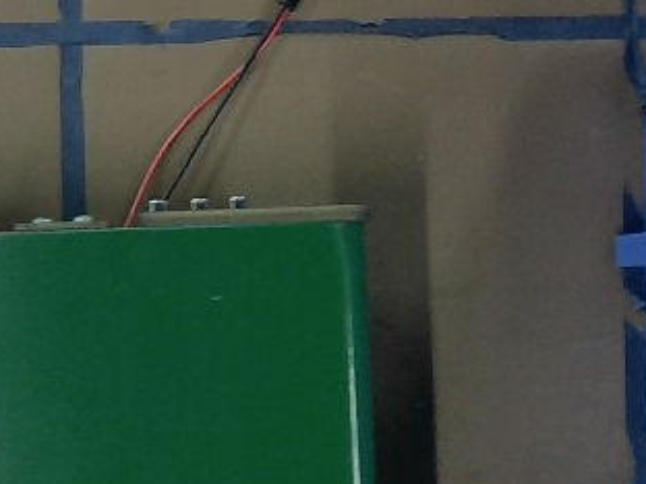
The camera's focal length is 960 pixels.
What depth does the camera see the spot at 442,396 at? About 0.414 m from the camera.
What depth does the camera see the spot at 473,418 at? About 0.416 m from the camera.
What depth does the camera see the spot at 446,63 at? About 0.423 m from the camera.
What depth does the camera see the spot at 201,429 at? About 0.334 m from the camera.
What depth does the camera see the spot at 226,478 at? About 0.333 m from the camera.
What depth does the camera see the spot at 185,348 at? About 0.335 m from the camera.
